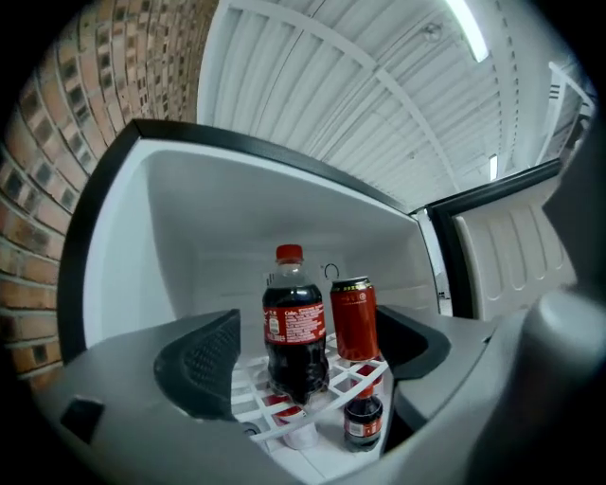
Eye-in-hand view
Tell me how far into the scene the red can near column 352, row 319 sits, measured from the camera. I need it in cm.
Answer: 16.4 cm
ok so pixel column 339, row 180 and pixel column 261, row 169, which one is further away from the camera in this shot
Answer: pixel column 339, row 180
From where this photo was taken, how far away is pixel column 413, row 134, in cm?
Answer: 148.0 cm
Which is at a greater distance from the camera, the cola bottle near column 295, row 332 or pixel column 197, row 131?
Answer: the cola bottle near column 295, row 332
